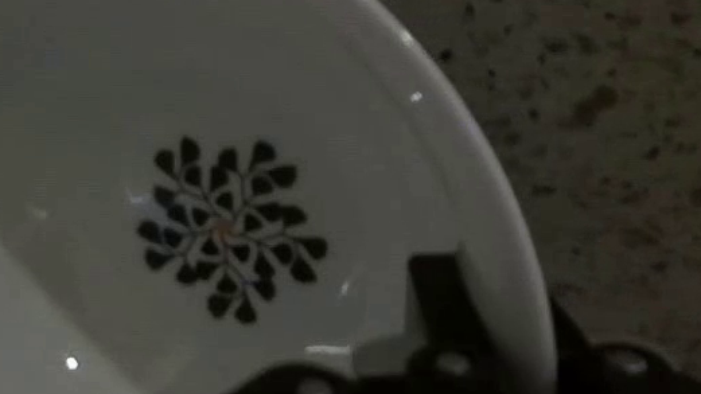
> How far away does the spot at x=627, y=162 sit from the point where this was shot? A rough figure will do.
7 inches from the camera.
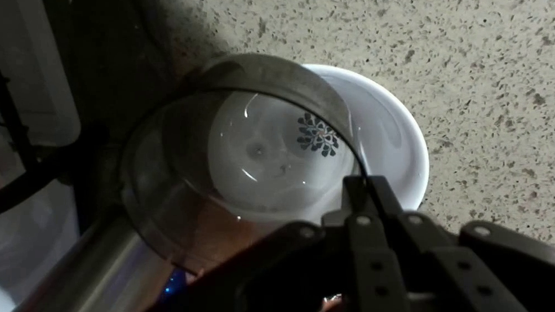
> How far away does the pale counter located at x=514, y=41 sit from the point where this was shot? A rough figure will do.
11 inches from the camera.
